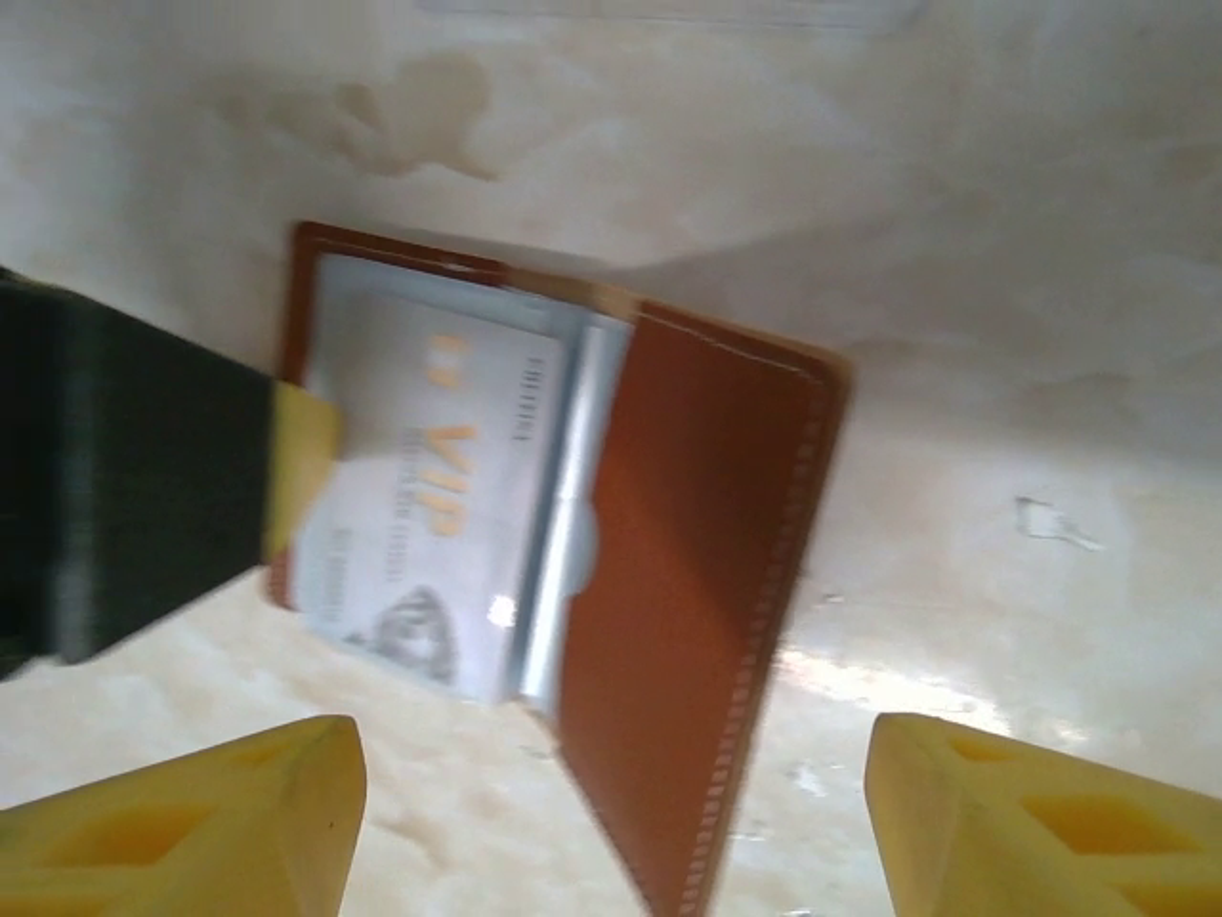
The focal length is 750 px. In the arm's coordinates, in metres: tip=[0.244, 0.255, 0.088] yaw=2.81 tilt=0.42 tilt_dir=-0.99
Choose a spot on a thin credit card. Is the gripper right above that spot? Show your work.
Thin credit card: pixel (413, 549)
Where the gripper would land: (701, 611)
Offset right in the picture ≈ -0.075 m
Offset up in the picture ≈ -0.001 m
Picture right, in the arm's axes = (cos(yaw), sin(yaw)) = (cos(2.81), sin(2.81)) = (-0.946, 0.326)
Picture up, in the arm's axes = (-sin(yaw), cos(yaw)) = (-0.326, -0.946)
Move = offset right × picture right + offset up × picture up = -0.075 × (-0.946, 0.326) + (-0.001) × (-0.326, -0.946) = (0.071, -0.024) m
Goal = tip + move = (0.244, 0.255) + (0.071, -0.024) = (0.315, 0.231) m
Distance to move = √(0.071² + (-0.024)²) = 0.075 m
Lined up (within 0.02 m)? 0.075 ≥ 0.02, so no
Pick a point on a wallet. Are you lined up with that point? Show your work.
Wallet: pixel (722, 419)
Where the gripper would land: (701, 611)
Offset right in the picture ≈ 0.001 m
Offset up in the picture ≈ 0.034 m
Picture right, in the arm's axes = (cos(yaw), sin(yaw)) = (cos(2.81), sin(2.81)) = (-0.946, 0.326)
Picture up, in the arm's axes = (-sin(yaw), cos(yaw)) = (-0.326, -0.946)
Move = offset right × picture right + offset up × picture up = 0.001 × (-0.946, 0.326) + 0.034 × (-0.326, -0.946) = (-0.012, -0.032) m
Goal = tip + move = (0.244, 0.255) + (-0.012, -0.032) = (0.232, 0.223) m
Distance to move = √((-0.012)² + (-0.032)²) = 0.034 m
Lined up (within 0.02 m)? 0.034 ≥ 0.02, so no
